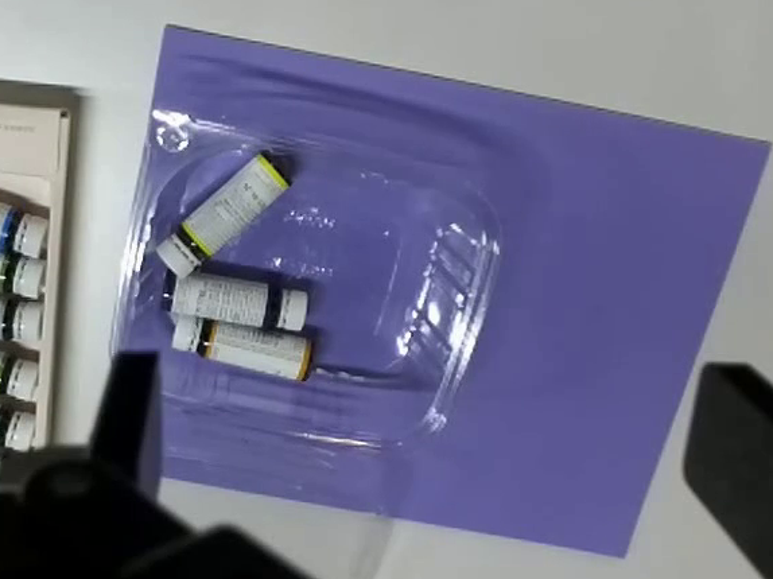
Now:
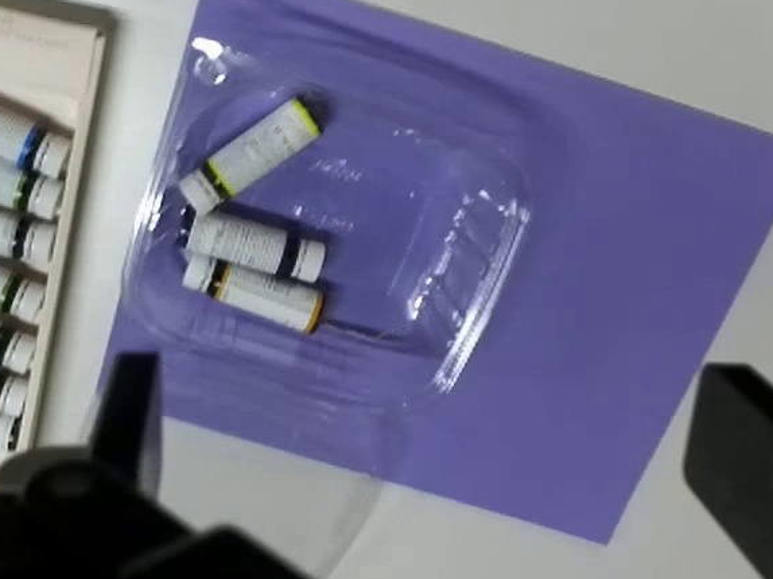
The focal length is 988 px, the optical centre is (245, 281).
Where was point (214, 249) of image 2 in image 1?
[199, 309]
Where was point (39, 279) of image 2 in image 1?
[32, 357]
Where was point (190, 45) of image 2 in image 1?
[152, 115]
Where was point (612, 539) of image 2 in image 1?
[627, 553]
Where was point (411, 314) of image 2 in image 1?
[401, 350]
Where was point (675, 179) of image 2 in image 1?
[643, 190]
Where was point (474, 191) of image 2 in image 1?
[446, 225]
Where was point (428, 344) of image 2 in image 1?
[420, 378]
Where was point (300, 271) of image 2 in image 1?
[286, 321]
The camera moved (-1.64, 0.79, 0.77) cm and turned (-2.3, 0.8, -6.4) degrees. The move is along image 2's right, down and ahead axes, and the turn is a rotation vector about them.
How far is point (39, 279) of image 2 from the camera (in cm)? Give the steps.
In image 1: (32, 357)
Lens distortion: small
With the camera's turn undone = (32, 357) rotated by (2.3, -0.8, 6.4) degrees = (13, 292)
Shift in x = 13 − 39 = -26 px
Pixels from centre = 13 − 245 = -232 px
Depth = (focal length × move right − pixels from centre × move ahead) / shift = (988 × (-1.64) − (-232) × 0.77) / (-26) = (-1620.32 − (-178.64)) / (-26) = -1441.68 / (-26) = 55.4 cm
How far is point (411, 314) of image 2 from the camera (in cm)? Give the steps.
In image 1: (401, 350)
Lens distortion: small
With the camera's turn undone = (401, 350) rotated by (2.3, -0.8, 6.4) degrees = (380, 326)
Shift in x = 380 − 411 = -31 px
Pixels from centre = 380 − 245 = 135 px
Depth = (focal length × move right − pixels from centre × move ahead) / shift = (988 × (-1.64) − 135 × 0.77) / (-31) = (-1620.32 − 103.95) / (-31) = -1724.27 / (-31) = 55.6 cm
